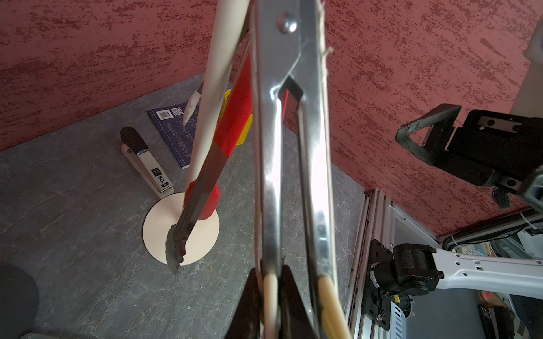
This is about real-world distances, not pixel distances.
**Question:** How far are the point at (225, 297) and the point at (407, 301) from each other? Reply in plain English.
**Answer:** The point at (407, 301) lies at a distance from the point at (225, 297) of about 48.9 centimetres.

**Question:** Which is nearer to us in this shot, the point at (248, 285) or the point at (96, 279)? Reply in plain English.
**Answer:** When the point at (248, 285) and the point at (96, 279) are compared by distance to the camera, the closer is the point at (248, 285).

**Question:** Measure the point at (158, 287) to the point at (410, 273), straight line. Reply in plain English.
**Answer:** Between the point at (158, 287) and the point at (410, 273), the distance is 47.8 centimetres.

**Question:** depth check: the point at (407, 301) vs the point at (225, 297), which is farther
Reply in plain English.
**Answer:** As for the point at (407, 301) and the point at (225, 297), the farther away is the point at (407, 301).

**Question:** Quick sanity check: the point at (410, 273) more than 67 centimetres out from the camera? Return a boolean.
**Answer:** false

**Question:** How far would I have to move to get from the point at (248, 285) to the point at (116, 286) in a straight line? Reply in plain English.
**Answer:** A straight line from the point at (248, 285) to the point at (116, 286) would be 34.6 centimetres long.

